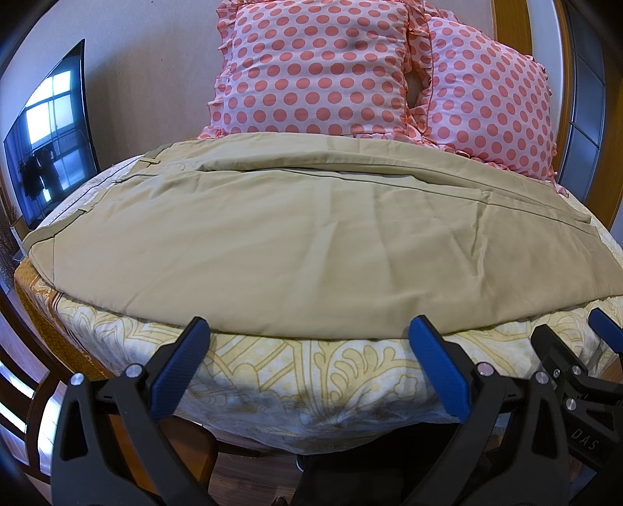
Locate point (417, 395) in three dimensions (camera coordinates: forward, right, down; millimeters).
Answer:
(89, 50, 66)

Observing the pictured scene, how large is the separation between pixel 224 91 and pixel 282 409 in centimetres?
59.6

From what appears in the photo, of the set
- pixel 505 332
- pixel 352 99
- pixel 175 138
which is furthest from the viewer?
pixel 175 138

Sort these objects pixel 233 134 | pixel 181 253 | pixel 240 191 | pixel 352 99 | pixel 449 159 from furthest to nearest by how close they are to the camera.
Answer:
pixel 233 134
pixel 352 99
pixel 449 159
pixel 240 191
pixel 181 253

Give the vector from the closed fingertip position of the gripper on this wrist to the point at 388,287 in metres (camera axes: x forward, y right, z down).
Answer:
(0.004, 0.045, -0.016)

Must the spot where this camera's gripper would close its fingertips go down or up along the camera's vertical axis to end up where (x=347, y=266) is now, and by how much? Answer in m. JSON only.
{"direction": "up", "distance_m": 0.027}

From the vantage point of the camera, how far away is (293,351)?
106 millimetres

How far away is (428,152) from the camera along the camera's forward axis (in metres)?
0.340

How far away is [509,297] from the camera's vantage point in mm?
121

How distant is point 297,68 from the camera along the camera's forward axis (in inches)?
15.12

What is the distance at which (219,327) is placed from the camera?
0.374 feet

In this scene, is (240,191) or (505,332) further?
(240,191)

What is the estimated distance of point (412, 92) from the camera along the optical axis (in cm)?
45.3

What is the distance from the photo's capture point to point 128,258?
15.3 cm

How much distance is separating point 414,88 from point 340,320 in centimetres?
60.8

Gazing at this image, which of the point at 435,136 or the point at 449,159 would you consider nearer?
the point at 449,159

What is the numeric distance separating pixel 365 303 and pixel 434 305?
1.63 inches

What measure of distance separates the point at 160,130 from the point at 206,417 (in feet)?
2.663

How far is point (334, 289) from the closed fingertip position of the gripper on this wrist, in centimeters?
2.0

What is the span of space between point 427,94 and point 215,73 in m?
0.558

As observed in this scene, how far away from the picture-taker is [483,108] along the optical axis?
1.097ft

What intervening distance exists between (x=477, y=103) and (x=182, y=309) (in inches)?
23.43

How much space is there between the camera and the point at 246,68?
0.398 metres

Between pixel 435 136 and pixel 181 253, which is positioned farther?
pixel 435 136

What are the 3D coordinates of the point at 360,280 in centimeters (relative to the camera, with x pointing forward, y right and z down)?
(13.9, 2.9, 1.5)

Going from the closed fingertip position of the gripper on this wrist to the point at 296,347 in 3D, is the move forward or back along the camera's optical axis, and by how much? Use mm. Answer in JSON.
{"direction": "back", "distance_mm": 23}

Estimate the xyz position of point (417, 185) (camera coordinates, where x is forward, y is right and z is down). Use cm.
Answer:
(25.2, 12.4, -8.1)
